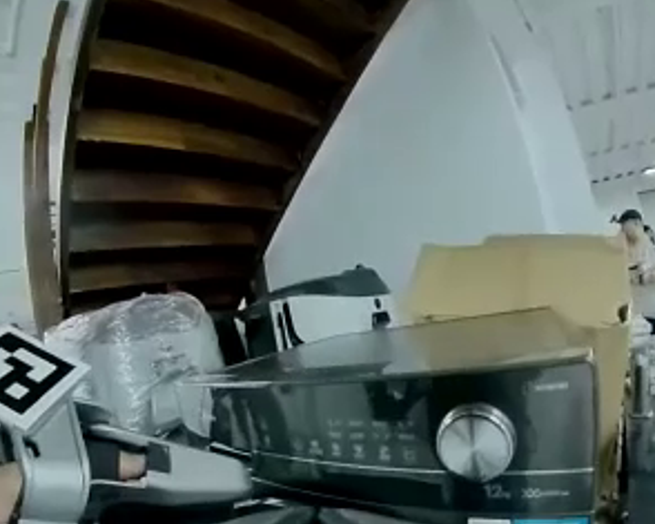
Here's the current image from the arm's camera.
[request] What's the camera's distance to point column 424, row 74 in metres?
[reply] Depth: 1.526 m.
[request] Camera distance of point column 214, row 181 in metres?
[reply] I'd say 1.749 m.
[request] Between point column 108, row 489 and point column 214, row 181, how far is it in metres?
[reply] Estimated: 1.779 m.
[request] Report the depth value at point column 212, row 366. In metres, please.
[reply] Roughly 1.058 m.
